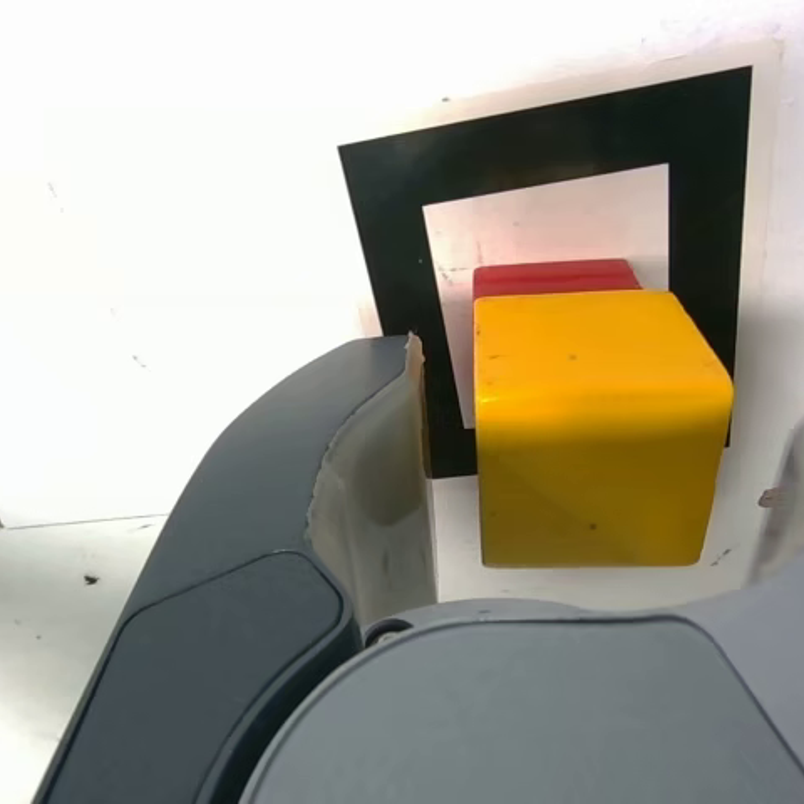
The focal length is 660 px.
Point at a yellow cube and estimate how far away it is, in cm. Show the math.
Location: (603, 392)
Edge pixels: (476, 427), (727, 427)
Apparent size = 727 − 476 = 251 px
Real size ≈ 4.1 cm
Distance from the camera = focal length × real size / apparent size = 660 × 4.1 / 251 = 10.8 cm
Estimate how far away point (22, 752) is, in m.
0.332
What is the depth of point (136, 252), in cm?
18.2
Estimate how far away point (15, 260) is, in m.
0.186
